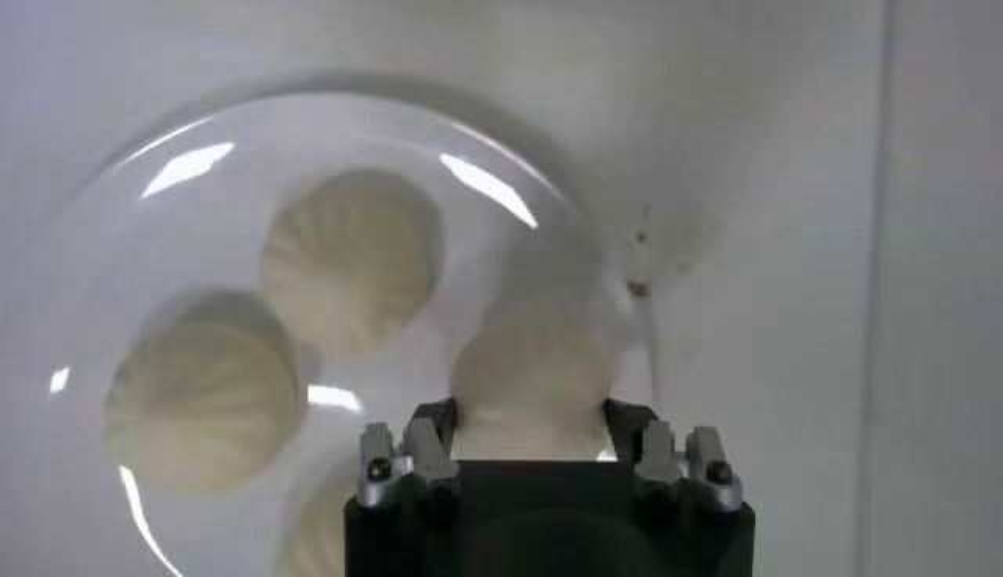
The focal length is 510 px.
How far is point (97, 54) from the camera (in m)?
0.27
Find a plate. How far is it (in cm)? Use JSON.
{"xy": [118, 204], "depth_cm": 25.4}
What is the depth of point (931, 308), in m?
0.35
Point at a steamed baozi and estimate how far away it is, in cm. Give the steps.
Location: (350, 261)
Edge pixels: (299, 201), (395, 338)
Apparent span = √((395 - 299)² + (338 - 201)²) = 167 px
Real span ≈ 9.0 cm
Distance = focal length · real span / apparent span = 510 · 9.0 / 167 = 27.5 cm
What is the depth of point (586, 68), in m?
0.32
